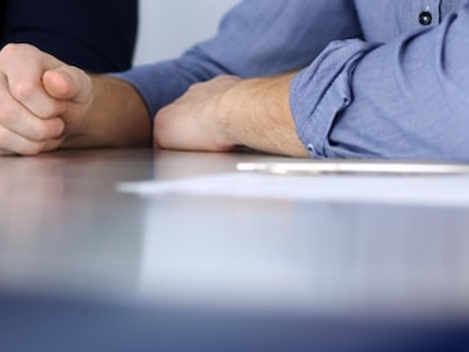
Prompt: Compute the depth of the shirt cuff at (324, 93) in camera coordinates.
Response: From the lens, the shirt cuff at (324, 93) is about 1.56 meters away.

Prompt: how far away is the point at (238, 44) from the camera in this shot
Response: The distance from the camera to the point at (238, 44) is 1.98 meters.

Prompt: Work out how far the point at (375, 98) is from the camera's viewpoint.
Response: From the viewpoint of this photo, the point at (375, 98) is 1.52 meters away.

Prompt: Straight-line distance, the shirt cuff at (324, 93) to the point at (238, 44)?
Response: The distance separating the shirt cuff at (324, 93) and the point at (238, 44) is roughly 0.43 meters.

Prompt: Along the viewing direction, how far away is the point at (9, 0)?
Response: The point at (9, 0) sits 2.22 meters from the camera.

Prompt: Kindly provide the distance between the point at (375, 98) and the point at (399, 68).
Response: The Euclidean distance from the point at (375, 98) to the point at (399, 68) measures 0.03 meters.

